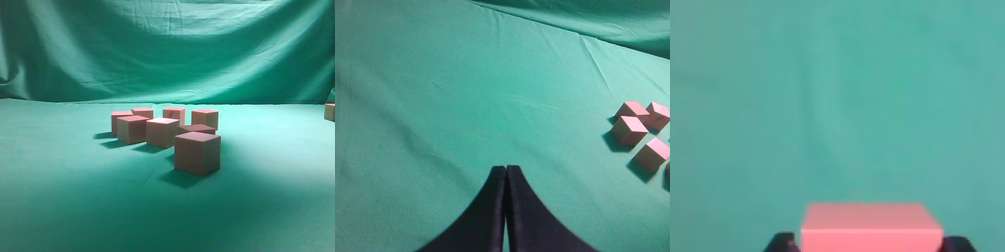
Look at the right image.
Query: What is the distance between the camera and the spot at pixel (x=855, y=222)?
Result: I'd say 115 mm.
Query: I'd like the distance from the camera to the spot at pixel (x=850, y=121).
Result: I'd estimate 364 mm.
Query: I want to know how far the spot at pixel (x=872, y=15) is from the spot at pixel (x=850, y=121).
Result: That's roughly 78 mm.
